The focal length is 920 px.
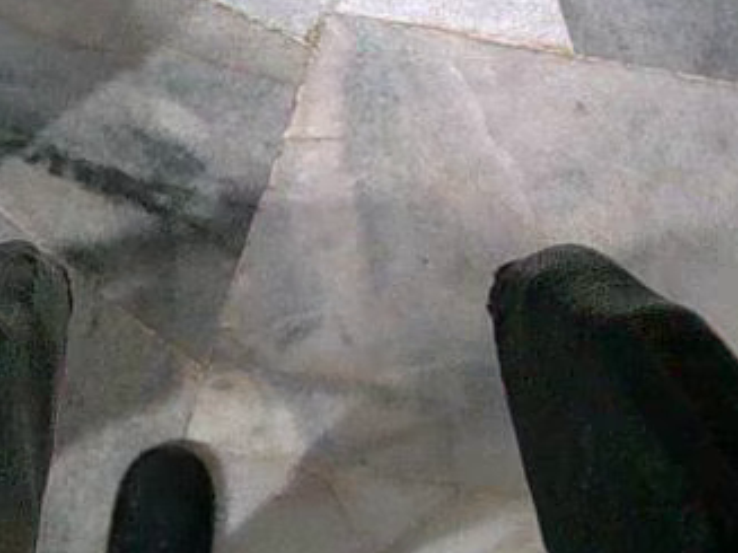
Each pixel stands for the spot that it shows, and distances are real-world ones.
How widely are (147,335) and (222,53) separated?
211 mm

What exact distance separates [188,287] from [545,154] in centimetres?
27.6

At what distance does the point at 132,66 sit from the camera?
2.088 feet

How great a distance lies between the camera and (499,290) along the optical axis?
0.361ft

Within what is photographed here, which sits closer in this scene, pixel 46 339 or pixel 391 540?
pixel 46 339

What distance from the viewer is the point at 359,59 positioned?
66.2 cm

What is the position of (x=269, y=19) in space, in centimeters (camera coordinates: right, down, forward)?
(-7.3, -18.7, 65.4)

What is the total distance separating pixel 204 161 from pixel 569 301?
0.575 metres

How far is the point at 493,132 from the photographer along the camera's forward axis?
0.674 meters

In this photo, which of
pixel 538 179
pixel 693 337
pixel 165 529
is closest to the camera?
pixel 693 337

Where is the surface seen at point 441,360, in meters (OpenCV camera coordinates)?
(0.049, 0.060, 0.655)

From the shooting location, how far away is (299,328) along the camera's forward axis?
0.641 metres

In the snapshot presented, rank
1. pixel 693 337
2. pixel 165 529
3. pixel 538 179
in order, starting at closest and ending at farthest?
1. pixel 693 337
2. pixel 165 529
3. pixel 538 179

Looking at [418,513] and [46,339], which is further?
[418,513]

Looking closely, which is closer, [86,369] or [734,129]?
[86,369]

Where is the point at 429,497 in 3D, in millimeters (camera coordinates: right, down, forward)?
(40, 155, 645)

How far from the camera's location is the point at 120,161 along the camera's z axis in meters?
0.630

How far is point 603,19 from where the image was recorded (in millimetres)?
692

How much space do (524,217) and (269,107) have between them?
20.0 centimetres

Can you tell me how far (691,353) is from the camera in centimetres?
7.6

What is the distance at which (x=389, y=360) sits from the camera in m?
0.649

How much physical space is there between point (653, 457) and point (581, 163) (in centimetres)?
63.4

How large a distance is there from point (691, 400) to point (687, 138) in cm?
66.9
